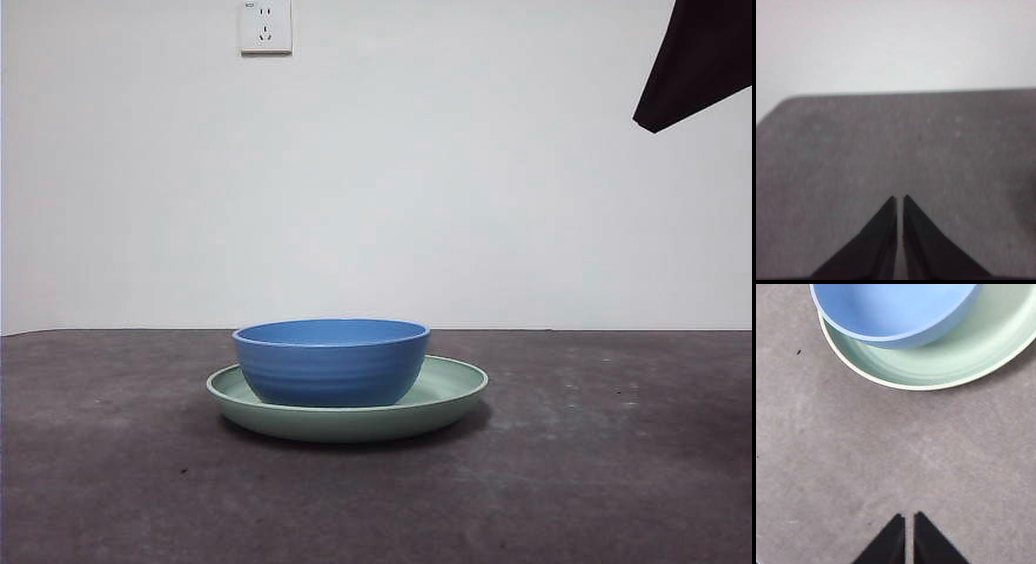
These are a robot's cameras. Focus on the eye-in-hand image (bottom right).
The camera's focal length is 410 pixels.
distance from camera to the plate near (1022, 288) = 31.8 cm
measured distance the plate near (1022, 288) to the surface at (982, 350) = 5.8 cm
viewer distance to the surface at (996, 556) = 27.2 cm
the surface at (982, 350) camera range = 31.4 cm
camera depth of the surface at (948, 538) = 28.5 cm
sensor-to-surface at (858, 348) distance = 34.1 cm
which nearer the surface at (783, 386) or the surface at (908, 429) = the surface at (908, 429)
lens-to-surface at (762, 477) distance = 34.6 cm
